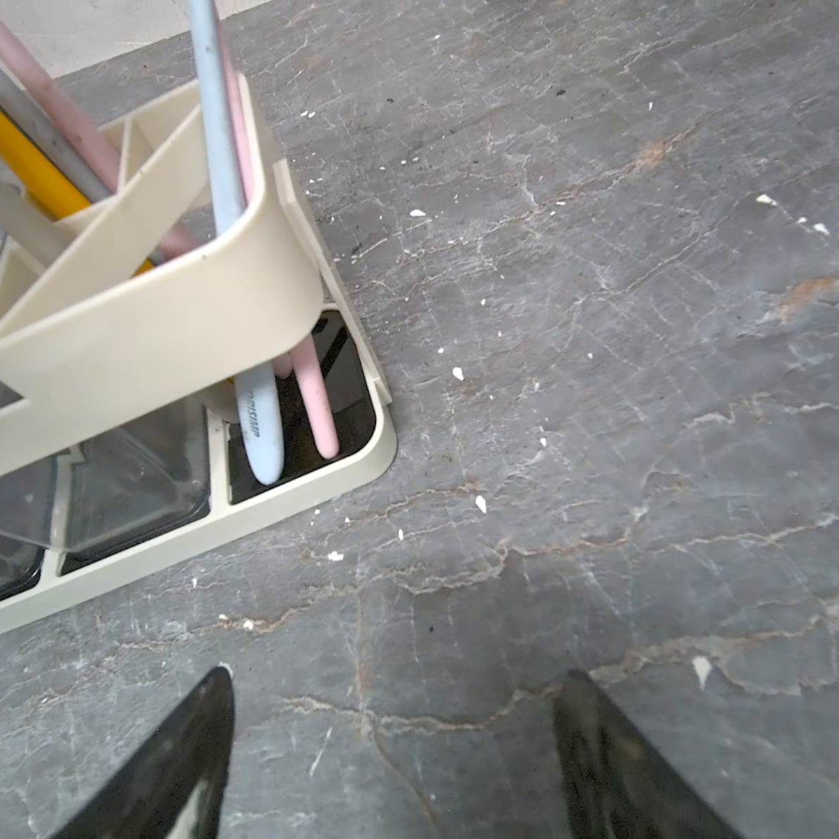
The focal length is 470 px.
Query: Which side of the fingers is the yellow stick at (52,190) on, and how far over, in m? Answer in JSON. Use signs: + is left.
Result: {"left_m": 0.096}
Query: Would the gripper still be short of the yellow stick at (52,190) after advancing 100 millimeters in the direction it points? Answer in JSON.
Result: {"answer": false}
